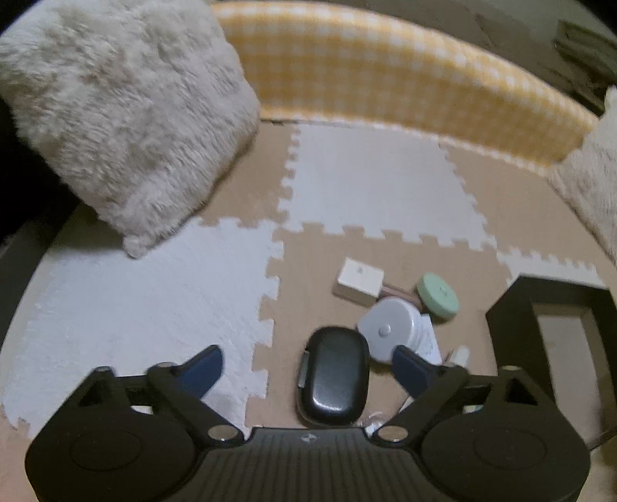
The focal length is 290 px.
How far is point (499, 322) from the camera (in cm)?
23.7
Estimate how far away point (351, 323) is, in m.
0.256
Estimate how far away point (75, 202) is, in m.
0.324
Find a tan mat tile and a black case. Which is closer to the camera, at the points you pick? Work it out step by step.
Tan mat tile: pixel (308, 248), depth: about 30.5 cm
Black case: pixel (333, 380), depth: about 19.3 cm
Comparison: 19.3 < 30.5
Closer: black case
